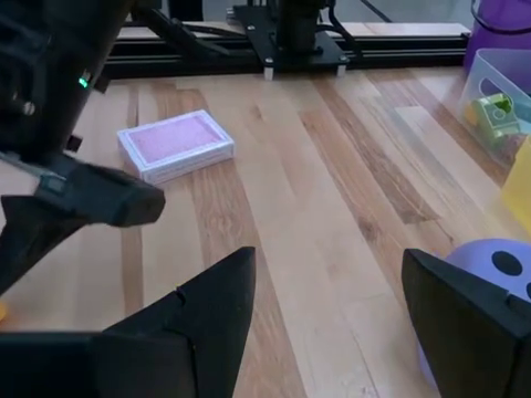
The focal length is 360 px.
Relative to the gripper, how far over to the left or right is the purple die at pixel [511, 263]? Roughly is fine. 111 mm to the right
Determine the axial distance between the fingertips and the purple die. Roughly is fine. approximately 83 mm
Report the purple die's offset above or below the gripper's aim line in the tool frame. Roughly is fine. 50 mm down
